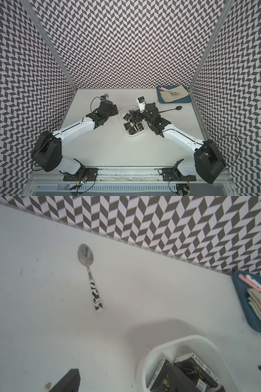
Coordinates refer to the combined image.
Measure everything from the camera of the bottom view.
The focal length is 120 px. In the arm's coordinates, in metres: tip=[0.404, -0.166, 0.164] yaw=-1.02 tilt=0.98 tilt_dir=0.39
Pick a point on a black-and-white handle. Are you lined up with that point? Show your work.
Black-and-white handle: at (96, 295)
Where the gripper would land if it went straight down: (96, 368)
Offset right in the image ≈ -0.012 m
Offset up in the image ≈ 0.142 m
Image right, in the arm's axes = (cos(yaw), sin(yaw)) = (cos(-1.02), sin(-1.02)) = (0.523, -0.852)
Image up, in the arm's axes = (-sin(yaw), cos(yaw)) = (0.852, 0.523)
Move = offset right × image right + offset up × image up = -0.012 × (0.523, -0.852) + 0.142 × (0.852, 0.523) = (0.115, 0.084) m
Target = tip + move = (0.404, -0.166) + (0.115, 0.084) = (0.519, -0.082) m
Distance to move = √(0.115² + 0.084²) = 0.142 m
Lined up (within 0.02 m)? 0.142 ≥ 0.02, so no
